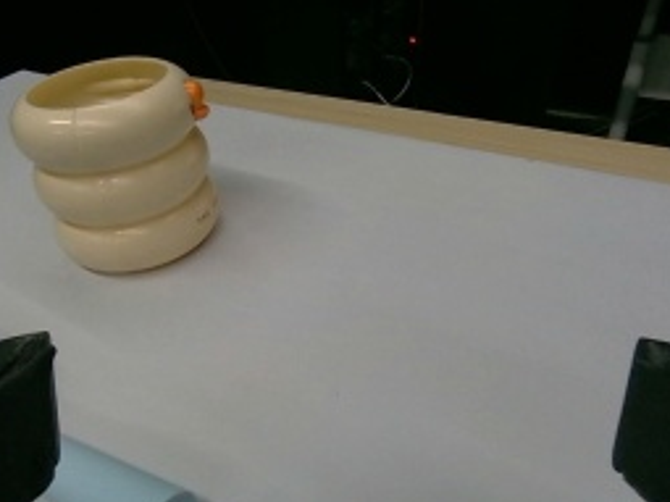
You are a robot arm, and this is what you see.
Question: Wider than 160 mm? I mean the cream holder located at <106, 132>. Reply YES or NO.
Answer: NO.

